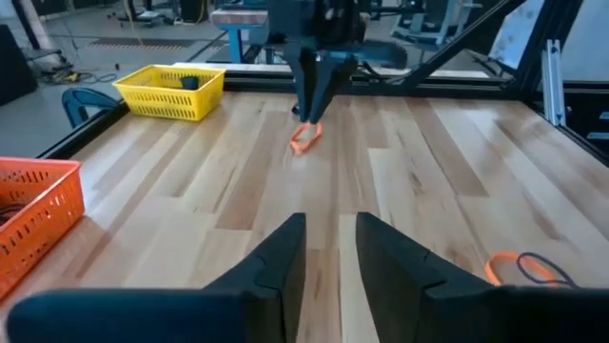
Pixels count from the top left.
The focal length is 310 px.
Relative to the end effector, the orange basket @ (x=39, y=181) falls on the left.
In the pointing direction, the distance still to close between the jaws and the orange basket is 7.6 inches.
